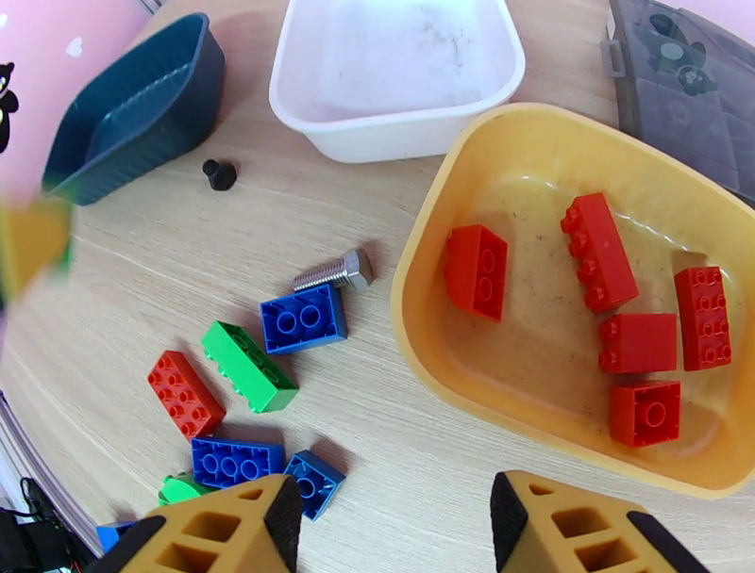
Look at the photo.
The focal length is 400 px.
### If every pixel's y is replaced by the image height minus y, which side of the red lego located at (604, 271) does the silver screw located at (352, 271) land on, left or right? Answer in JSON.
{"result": "left"}

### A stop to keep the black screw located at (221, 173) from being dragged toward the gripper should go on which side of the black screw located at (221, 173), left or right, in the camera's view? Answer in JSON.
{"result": "right"}

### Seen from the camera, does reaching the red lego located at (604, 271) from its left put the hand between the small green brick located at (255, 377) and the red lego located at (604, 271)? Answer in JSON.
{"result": "yes"}

